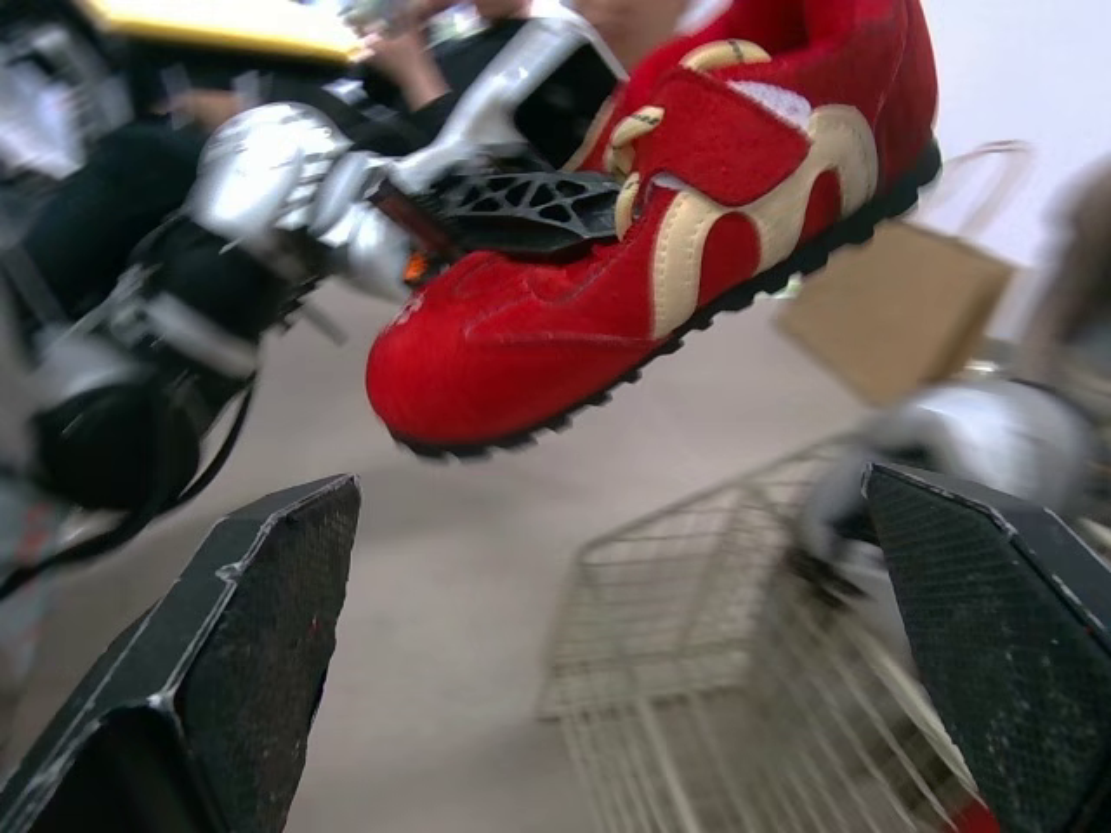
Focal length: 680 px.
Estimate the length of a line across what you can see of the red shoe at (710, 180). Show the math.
Physical span ≈ 16.0 cm
Endpoints: (373, 407), (928, 34)
Span in pixels = sqrt((928 - 373)^2 + (407 - 34)^2) = 669 px
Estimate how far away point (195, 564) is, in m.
0.069
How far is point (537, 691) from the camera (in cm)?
32.1
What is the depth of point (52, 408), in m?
0.259
